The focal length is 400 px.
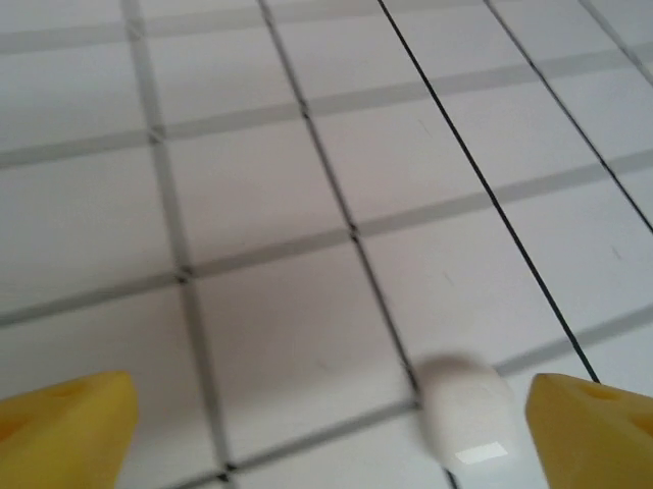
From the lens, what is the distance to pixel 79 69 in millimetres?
273

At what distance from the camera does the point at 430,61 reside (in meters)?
0.315

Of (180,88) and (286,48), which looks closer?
(180,88)

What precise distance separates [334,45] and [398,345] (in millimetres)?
232

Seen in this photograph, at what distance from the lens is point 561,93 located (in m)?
0.318

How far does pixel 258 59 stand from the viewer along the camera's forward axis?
0.296 m

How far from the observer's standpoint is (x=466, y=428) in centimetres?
20.3

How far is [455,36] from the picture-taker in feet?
1.090

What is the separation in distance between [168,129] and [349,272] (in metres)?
0.149

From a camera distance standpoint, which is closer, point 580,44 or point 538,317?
point 538,317

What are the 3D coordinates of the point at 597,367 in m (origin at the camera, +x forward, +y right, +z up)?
(0.224, 0.153, -0.068)

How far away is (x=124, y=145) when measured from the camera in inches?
9.89

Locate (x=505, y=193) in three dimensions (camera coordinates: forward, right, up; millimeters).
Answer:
(269, 121, 36)

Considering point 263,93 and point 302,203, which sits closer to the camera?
point 302,203

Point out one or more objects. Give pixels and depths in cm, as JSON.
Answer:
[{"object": "case", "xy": [467, 413], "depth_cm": 20.6}]

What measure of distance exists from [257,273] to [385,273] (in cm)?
7.3

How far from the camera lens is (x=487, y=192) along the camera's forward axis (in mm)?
268

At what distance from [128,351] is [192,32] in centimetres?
23.6
